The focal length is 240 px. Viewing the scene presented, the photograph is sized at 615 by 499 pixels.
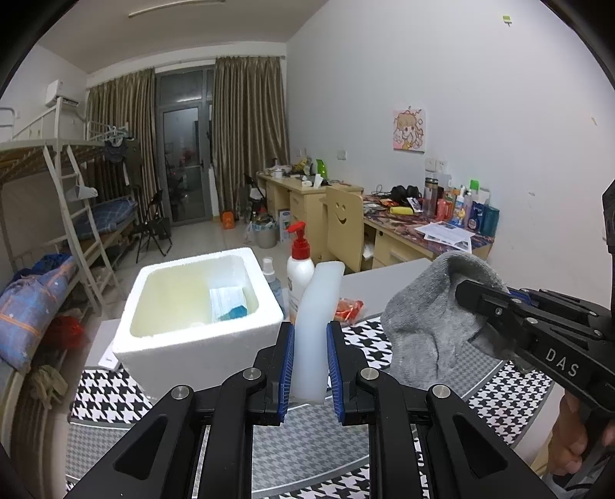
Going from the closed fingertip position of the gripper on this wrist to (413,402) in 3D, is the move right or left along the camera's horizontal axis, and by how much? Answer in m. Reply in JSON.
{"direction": "right", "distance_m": 0.037}

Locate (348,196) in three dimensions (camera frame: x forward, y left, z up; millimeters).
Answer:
(1133, -193, 354)

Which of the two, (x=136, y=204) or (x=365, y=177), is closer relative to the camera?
(x=365, y=177)

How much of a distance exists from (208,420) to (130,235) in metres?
3.59

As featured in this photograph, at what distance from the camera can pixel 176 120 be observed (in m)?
2.73

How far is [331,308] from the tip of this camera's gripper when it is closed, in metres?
0.02

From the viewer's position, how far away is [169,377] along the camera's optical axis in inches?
7.17

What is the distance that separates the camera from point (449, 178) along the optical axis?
112.9cm

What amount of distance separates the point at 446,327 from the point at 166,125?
412.5cm

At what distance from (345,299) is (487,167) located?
1118mm

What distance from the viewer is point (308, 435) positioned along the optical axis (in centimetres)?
24.2

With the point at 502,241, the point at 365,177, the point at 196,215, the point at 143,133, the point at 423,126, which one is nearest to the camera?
the point at 502,241

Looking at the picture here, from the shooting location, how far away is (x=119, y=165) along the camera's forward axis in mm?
2411

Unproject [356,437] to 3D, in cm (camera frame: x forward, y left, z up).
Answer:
(23.7, -6.0, -21.3)

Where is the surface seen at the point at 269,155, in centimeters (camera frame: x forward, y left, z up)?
(341.9, 63.2, 177.1)

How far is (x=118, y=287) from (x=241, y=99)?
3.08 m

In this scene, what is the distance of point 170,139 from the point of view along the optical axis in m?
2.83

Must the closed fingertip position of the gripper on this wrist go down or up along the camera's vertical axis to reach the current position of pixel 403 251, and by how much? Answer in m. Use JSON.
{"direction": "up", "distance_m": 0.099}

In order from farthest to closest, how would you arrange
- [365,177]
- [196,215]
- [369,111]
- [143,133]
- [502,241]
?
[196,215], [143,133], [365,177], [369,111], [502,241]

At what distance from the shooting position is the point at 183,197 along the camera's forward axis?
3.33m

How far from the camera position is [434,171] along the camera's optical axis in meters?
1.24

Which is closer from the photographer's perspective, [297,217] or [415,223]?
[415,223]

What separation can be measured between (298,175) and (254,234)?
2.863ft

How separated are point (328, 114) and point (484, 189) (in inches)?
75.47

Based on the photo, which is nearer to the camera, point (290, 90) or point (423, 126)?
point (423, 126)

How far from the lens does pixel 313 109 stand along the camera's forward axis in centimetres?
245.6

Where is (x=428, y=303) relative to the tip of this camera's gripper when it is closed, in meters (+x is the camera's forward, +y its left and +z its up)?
(0.022, -0.085, 0.009)
